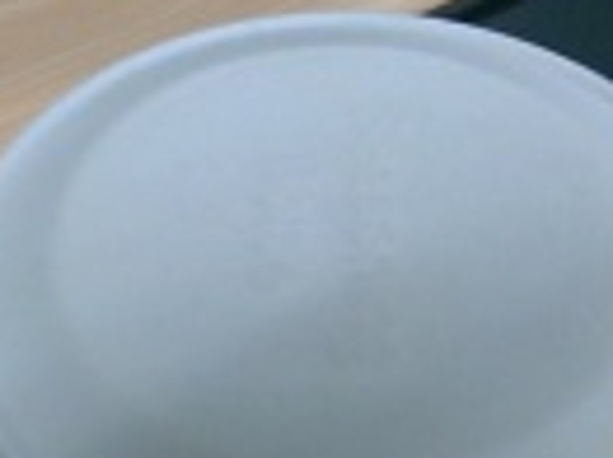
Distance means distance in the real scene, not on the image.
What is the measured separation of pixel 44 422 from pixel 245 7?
312mm

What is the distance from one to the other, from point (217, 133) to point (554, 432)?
3.8 cm

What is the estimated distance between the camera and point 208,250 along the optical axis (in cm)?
7.9

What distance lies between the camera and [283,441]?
68 mm

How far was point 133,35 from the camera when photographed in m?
0.361

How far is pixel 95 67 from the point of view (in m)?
0.349

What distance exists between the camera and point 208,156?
0.086 meters

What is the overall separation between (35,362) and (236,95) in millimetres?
32

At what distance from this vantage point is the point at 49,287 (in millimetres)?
77

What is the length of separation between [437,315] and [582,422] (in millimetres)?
13

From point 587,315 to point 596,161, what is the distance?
0.017 meters

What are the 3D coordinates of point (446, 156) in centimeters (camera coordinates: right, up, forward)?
(1.2, 0.6, 8.8)

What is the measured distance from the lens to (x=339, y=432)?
0.225ft

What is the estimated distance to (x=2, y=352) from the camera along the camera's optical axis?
0.074 meters

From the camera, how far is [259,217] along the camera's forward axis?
0.082m

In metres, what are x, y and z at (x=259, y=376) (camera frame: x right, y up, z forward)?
(-0.003, -0.010, 0.071)

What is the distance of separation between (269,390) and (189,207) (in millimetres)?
19

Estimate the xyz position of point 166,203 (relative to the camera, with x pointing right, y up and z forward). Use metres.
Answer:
(-0.012, 0.002, 0.083)
